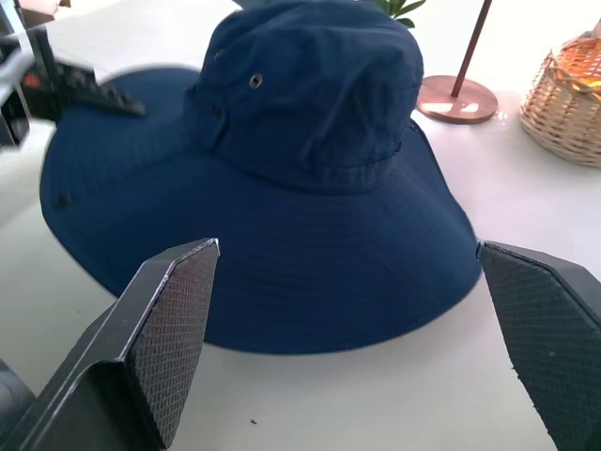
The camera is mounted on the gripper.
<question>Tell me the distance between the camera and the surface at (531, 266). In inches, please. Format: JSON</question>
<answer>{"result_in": 3.1}</answer>
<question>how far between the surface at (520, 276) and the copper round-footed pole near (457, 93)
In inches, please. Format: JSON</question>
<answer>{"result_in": 19.9}</answer>
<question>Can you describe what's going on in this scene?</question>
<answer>A navy blue wide-brimmed hat rests on a white surface between the two dark jaws of a gripper. Behind it are a copper-coloured stand with a round base, a woven basket and some green leaves. Another dark mechanical device reaches in from the left.</answer>
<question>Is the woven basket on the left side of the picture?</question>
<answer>No, it's on the right.</answer>
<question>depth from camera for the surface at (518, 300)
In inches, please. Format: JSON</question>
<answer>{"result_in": 3.3}</answer>
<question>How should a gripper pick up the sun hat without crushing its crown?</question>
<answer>Gently pinch the brim's edge.</answer>
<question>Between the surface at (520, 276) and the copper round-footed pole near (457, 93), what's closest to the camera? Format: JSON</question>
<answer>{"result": "surface at (520, 276)"}</answer>
